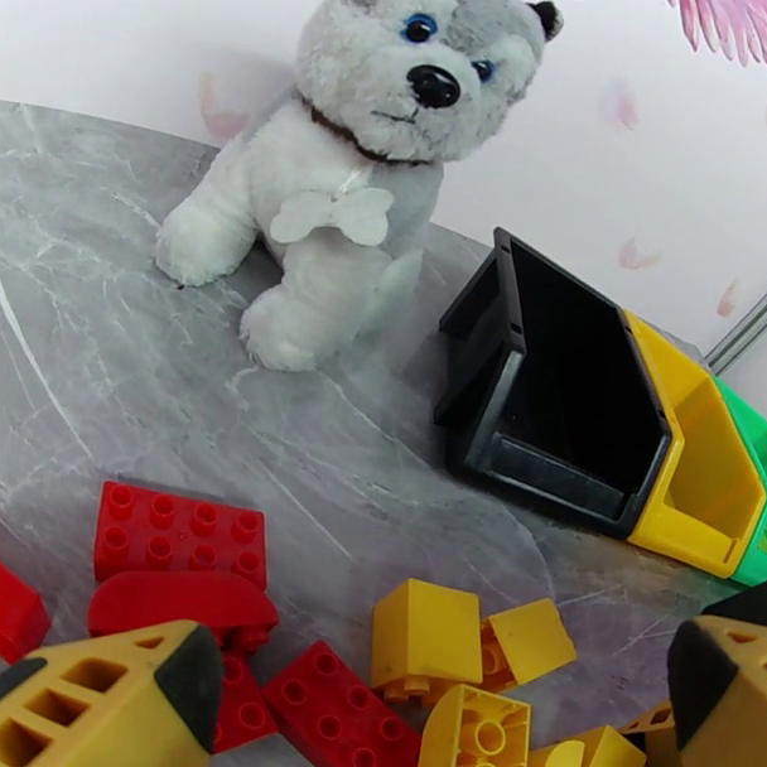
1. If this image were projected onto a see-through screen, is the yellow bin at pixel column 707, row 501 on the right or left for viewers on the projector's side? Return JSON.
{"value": "right"}
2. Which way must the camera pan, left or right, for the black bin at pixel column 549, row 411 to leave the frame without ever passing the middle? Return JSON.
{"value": "left"}
